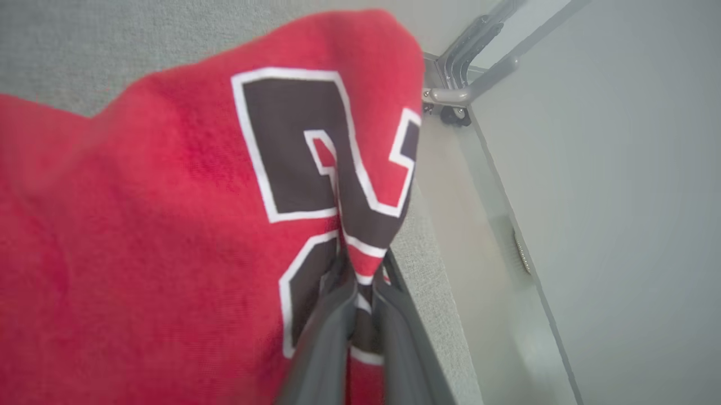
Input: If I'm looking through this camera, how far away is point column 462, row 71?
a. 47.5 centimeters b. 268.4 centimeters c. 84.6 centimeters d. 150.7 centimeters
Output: c.
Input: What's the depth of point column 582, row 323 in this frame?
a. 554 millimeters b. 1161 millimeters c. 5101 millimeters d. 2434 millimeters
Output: a.
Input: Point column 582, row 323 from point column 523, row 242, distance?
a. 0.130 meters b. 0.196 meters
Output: b.
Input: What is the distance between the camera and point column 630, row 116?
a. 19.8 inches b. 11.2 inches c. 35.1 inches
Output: a.
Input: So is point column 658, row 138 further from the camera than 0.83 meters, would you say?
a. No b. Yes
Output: a.
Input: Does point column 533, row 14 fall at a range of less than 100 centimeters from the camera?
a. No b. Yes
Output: b.
